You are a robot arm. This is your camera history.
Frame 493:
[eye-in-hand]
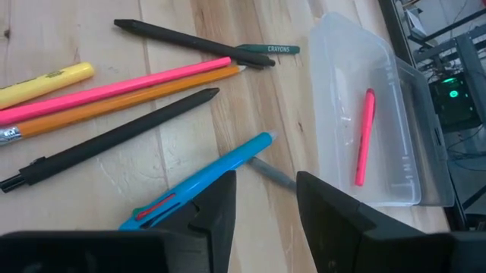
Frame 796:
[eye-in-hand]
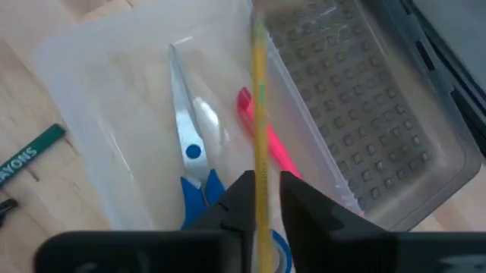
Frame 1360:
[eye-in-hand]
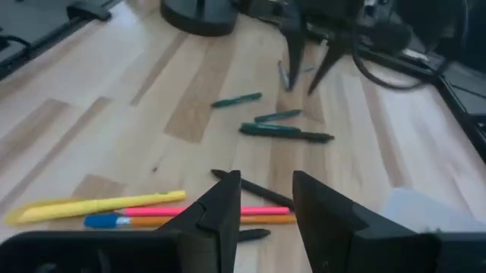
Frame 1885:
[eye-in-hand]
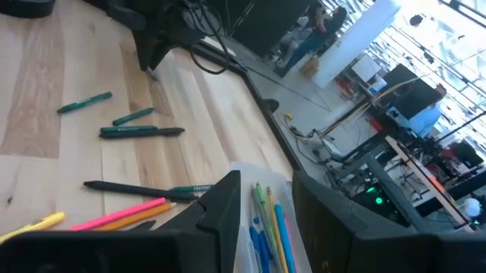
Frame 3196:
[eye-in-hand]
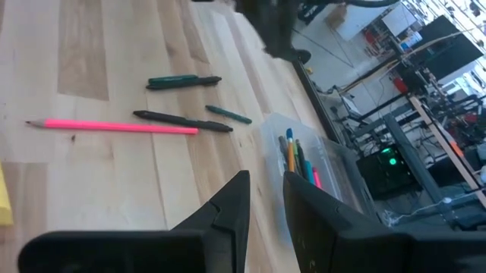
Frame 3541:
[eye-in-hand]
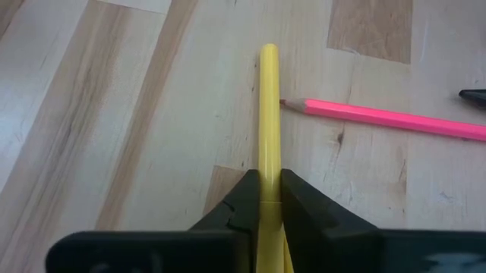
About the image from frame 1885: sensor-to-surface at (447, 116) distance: 384.8 cm
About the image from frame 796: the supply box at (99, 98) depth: 16.5 cm
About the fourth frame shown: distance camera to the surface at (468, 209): 239.9 cm
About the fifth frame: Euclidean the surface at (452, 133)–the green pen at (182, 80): 341.0 cm
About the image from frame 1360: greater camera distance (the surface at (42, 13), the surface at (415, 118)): the surface at (415, 118)
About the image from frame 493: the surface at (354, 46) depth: 32.0 cm
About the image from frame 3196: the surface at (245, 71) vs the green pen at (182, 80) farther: the surface at (245, 71)
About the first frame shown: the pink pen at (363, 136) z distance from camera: 29.8 cm
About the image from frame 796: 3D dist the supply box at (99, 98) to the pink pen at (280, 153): 13.0 cm
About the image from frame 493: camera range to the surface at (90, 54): 16.0 cm
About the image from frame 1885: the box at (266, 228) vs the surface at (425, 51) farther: the surface at (425, 51)
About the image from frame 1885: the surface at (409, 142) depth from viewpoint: 305.7 cm
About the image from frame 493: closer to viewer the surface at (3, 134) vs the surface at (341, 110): the surface at (3, 134)
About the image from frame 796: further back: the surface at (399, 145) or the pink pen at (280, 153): the surface at (399, 145)
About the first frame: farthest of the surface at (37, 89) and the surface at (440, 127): the surface at (440, 127)
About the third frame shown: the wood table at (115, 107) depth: 29.1 cm
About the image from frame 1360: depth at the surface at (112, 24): 40.1 cm
